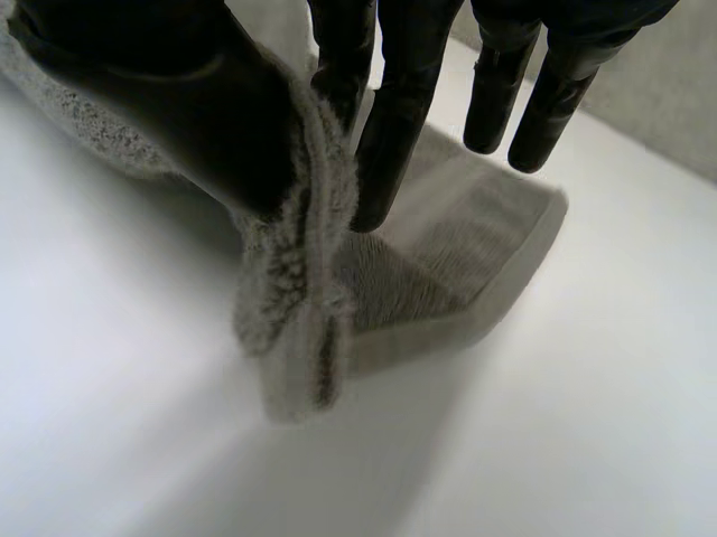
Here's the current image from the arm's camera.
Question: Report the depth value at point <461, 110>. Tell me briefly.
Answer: In camera coordinates, point <461, 110> has a depth of 51.2 cm.

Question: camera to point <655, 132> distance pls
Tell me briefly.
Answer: Point <655, 132> has a depth from the camera of 58.7 cm.

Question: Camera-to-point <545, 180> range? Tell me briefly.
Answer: The range from the camera to point <545, 180> is 47.1 cm.

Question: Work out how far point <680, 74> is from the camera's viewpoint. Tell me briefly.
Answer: The image puts point <680, 74> at a depth of 54.8 cm.

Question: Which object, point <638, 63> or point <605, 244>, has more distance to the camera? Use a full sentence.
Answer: Given point <638, 63> and point <605, 244>, the farther one from the lens is point <638, 63>.

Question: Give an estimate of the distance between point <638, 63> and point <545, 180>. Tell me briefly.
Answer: The distance of point <638, 63> from point <545, 180> is about 25.9 cm.

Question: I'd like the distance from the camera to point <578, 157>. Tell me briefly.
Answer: The z-distance from the camera to point <578, 157> is 52.7 cm.

